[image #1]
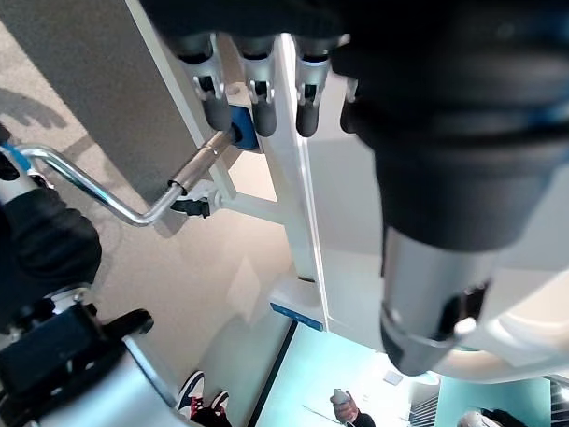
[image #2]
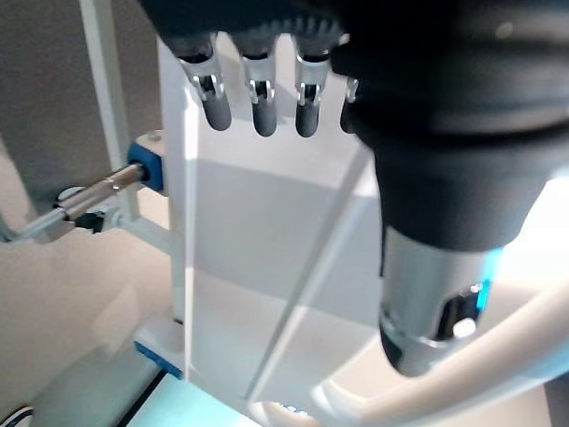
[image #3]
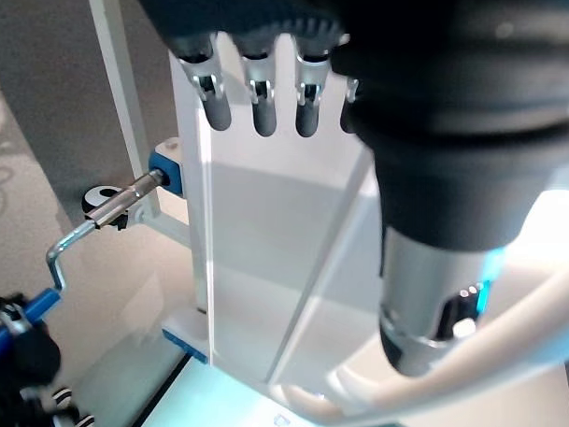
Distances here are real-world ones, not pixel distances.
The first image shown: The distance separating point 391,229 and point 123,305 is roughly 718 mm.
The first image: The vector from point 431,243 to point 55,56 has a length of 583 mm.
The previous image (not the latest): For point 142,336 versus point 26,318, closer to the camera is point 142,336.
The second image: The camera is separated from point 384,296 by 86 mm.
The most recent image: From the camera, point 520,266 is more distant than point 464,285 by 110 mm.
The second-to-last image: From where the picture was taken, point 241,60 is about 152 mm away.
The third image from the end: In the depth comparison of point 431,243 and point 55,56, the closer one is point 431,243.
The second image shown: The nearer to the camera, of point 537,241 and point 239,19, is point 239,19.
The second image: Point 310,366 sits 292 mm from the camera.
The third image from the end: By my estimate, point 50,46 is 441 mm from the camera.
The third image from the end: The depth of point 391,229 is 71 mm.
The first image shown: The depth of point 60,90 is 464 mm.
